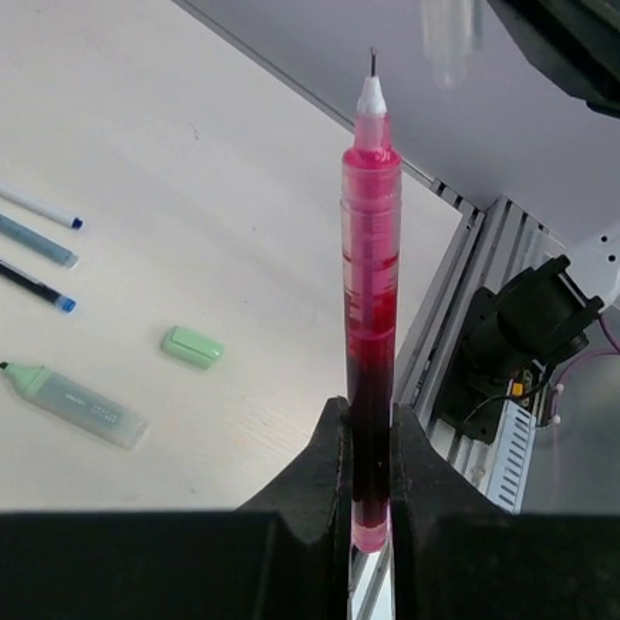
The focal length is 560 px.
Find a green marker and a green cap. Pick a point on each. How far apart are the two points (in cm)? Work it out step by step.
Green marker: at (40, 387), depth ~ 37.1 cm
Green cap: at (182, 341), depth ~ 43.2 cm
Gap in the image plane ~ 8.1 cm
Depth gap = 43.2 - 37.1 = 6.1 cm
Distance = sqrt(gap in the image plane**2 + depth gap**2) = sqrt(8.1**2 + 6.1**2) = 10.1 cm
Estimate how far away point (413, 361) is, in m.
0.56
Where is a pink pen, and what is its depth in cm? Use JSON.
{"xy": [370, 202], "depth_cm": 8.5}
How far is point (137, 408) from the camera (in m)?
0.40
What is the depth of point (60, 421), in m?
0.37
